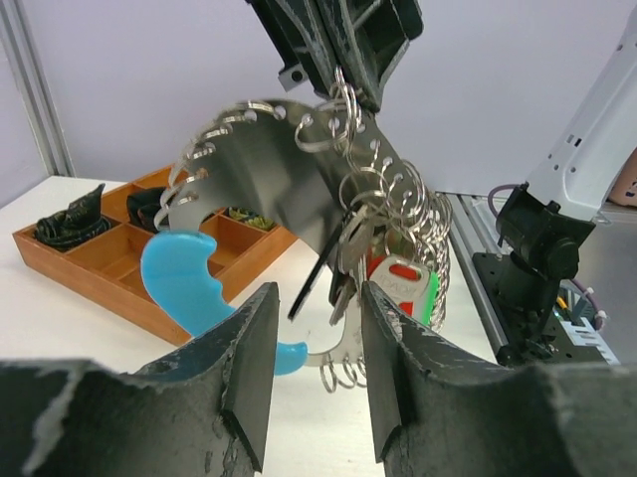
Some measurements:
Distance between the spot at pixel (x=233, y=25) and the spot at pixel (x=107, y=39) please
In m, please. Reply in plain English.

The actual distance between the spot at pixel (x=233, y=25) and the spot at pixel (x=107, y=39) is close to 0.210 m.

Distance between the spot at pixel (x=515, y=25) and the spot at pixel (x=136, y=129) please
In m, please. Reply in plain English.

The actual distance between the spot at pixel (x=515, y=25) and the spot at pixel (x=136, y=129) is close to 0.661 m.

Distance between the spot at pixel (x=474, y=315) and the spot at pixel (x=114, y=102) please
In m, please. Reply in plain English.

The actual distance between the spot at pixel (x=474, y=315) and the spot at pixel (x=114, y=102) is close to 0.682 m.

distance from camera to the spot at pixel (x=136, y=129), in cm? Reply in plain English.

The spot at pixel (x=136, y=129) has a depth from the camera of 70.9 cm.

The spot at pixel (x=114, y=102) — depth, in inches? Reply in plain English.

Looking through the camera, the spot at pixel (x=114, y=102) is about 26.9 in away.

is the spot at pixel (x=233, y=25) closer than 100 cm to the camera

yes

